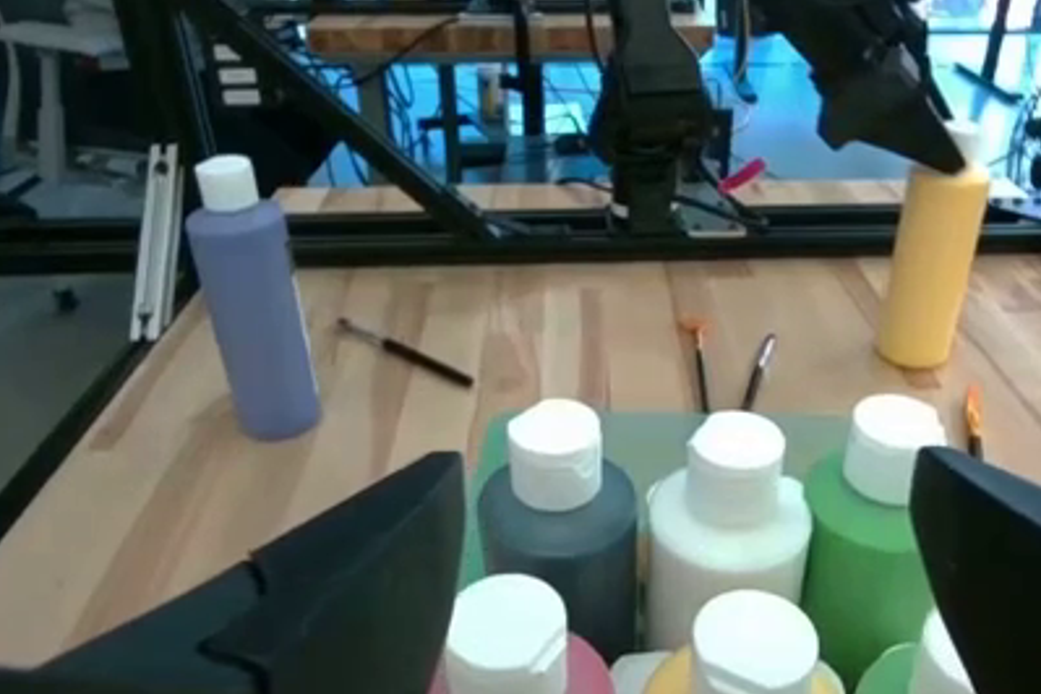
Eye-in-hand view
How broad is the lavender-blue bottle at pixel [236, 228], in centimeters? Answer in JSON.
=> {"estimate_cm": 4.7}
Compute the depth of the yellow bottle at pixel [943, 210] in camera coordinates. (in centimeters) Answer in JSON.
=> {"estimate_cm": 52.2}
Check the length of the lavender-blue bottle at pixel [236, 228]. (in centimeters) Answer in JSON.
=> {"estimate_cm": 16.5}
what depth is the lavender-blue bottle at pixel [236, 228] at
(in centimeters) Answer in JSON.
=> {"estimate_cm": 43.6}
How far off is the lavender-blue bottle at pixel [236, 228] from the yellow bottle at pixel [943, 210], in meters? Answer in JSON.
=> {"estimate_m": 0.406}
